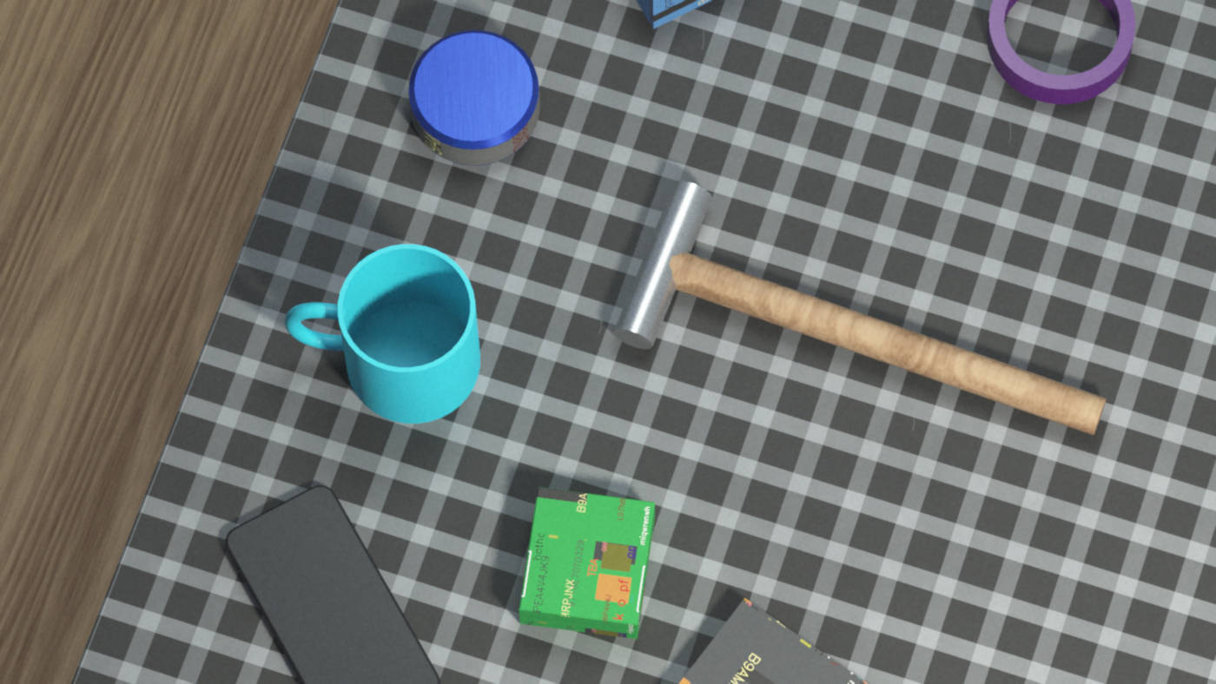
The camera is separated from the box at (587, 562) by 3.12 m.
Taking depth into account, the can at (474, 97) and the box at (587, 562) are 0.33 m apart.
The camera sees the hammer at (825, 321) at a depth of 3.19 m.
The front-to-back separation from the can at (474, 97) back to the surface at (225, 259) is 0.82 m.
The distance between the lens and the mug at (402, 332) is 3.21 m.
